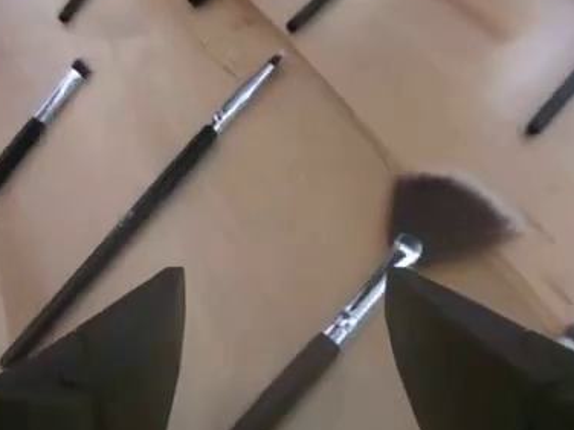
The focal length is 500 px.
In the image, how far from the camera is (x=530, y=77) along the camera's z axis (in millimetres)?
195

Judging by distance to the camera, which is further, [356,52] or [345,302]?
[356,52]

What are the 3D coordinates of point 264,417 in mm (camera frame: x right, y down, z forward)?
(-6, 52, 129)

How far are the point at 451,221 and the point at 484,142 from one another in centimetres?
3.7

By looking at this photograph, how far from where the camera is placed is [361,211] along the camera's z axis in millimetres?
164

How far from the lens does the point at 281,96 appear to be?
196mm

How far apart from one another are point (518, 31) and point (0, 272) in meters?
0.22

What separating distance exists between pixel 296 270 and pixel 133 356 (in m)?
0.09

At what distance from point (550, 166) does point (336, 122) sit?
0.238 feet

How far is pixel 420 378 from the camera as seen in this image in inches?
3.66

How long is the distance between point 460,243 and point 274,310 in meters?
0.06

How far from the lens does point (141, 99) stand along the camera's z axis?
0.20m

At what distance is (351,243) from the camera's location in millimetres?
158

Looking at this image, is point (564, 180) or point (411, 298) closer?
point (411, 298)

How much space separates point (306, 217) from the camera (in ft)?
0.54

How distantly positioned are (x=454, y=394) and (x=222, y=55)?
6.75 inches

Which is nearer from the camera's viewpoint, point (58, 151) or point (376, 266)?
point (376, 266)

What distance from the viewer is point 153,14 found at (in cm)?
23.3

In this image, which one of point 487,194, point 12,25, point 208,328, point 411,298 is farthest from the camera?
point 12,25

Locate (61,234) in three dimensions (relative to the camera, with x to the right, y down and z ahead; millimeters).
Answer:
(-77, 7, 163)

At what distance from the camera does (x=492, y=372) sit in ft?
0.24

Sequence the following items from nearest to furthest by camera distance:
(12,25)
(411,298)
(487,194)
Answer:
(411,298) → (487,194) → (12,25)

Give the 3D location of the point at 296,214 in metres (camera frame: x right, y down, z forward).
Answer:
(0.003, 0.000, 0.164)
